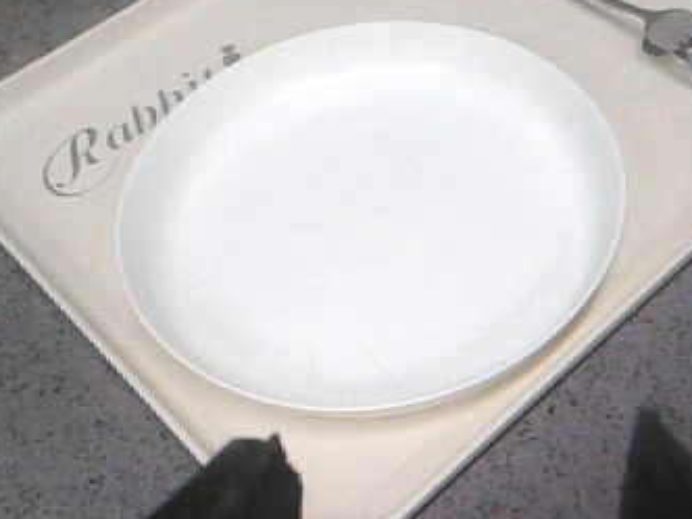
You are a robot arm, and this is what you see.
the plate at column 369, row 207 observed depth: 0.39 m.
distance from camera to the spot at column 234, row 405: 0.35 m.
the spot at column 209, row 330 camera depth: 0.36 m.
